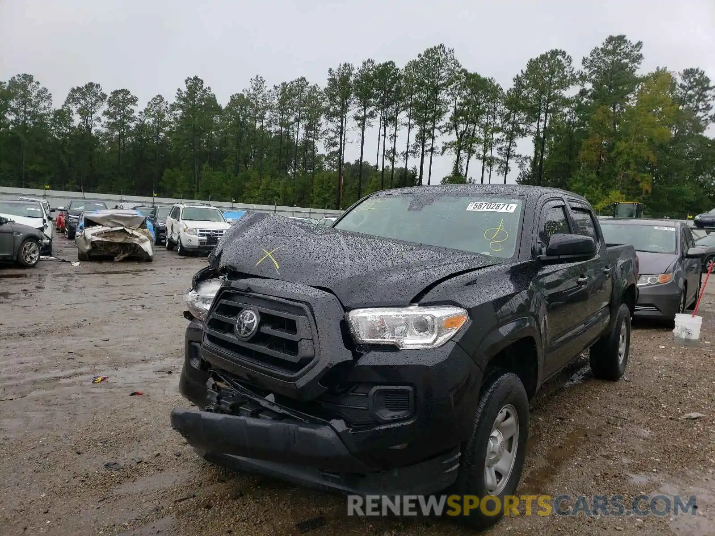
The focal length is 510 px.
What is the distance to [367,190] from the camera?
66.4 m

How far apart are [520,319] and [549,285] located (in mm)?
679

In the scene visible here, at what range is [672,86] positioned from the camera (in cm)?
6375

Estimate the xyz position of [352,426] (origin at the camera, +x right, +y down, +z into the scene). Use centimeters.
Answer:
(-2, 70, 225)

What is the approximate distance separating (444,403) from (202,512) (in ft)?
5.07

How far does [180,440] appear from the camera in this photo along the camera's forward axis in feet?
12.2

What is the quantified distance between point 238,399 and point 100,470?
1.36 m

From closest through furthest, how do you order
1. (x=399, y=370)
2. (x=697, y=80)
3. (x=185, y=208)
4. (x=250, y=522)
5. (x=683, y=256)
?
1. (x=399, y=370)
2. (x=250, y=522)
3. (x=683, y=256)
4. (x=185, y=208)
5. (x=697, y=80)

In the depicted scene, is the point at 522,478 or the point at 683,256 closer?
the point at 522,478

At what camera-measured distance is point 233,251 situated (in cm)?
298

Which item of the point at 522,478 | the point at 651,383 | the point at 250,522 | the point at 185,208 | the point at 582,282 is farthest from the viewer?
the point at 185,208

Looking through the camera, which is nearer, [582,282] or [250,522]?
[250,522]

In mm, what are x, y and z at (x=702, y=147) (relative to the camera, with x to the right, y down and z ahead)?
(45975, -16039, 68375)

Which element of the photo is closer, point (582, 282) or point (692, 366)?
point (582, 282)

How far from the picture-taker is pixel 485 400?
2564mm

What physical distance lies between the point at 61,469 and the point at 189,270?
447 inches

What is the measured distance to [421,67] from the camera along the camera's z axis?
57.2m

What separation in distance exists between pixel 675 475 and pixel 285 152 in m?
78.9

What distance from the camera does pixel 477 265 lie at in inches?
113

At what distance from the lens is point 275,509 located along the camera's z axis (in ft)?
9.38

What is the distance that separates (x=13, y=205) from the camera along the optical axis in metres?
16.3

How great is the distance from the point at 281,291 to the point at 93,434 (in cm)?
229

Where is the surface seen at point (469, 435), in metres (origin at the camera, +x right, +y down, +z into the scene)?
(0.53, 0.79, 2.43)
